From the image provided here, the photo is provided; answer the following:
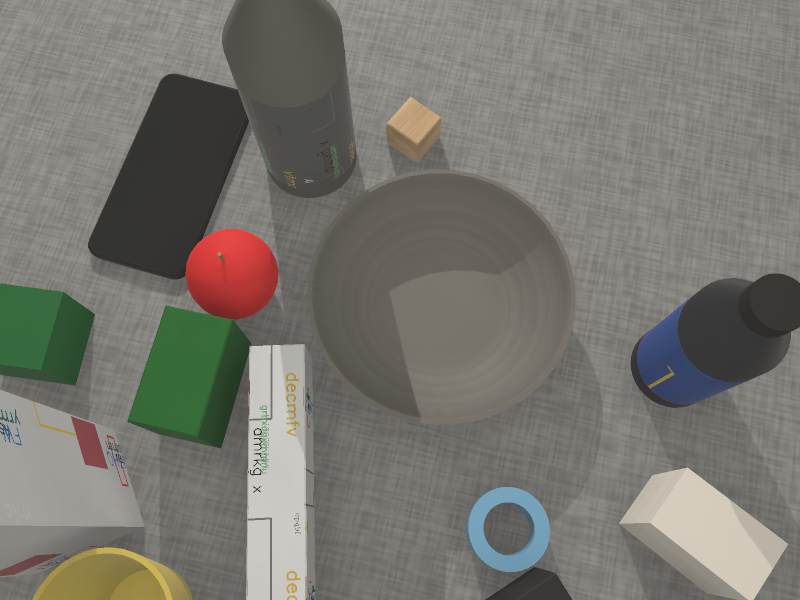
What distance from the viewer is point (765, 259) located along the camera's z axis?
53.3cm

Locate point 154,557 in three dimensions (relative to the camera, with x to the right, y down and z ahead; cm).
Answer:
(-15.8, 16.5, 47.2)

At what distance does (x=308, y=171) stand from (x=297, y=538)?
0.790 ft

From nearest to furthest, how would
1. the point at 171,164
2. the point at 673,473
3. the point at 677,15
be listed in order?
the point at 673,473 < the point at 171,164 < the point at 677,15

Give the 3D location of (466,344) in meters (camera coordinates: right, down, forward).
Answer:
(0.046, 0.031, 0.510)

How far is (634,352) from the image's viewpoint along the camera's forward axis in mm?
506

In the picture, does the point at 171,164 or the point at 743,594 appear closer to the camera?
the point at 743,594

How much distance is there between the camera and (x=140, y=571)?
46.6 cm

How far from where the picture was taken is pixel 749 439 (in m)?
0.495

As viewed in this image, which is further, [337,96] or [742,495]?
[742,495]

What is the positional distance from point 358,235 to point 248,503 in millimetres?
194

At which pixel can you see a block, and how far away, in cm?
[191, 377], 44.4 cm

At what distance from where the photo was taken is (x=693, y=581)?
0.464 metres

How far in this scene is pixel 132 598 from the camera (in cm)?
46.1

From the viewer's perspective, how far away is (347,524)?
1.569 feet

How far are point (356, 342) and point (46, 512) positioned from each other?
0.217 meters

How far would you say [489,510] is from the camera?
1.518ft

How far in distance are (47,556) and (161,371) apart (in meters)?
0.122
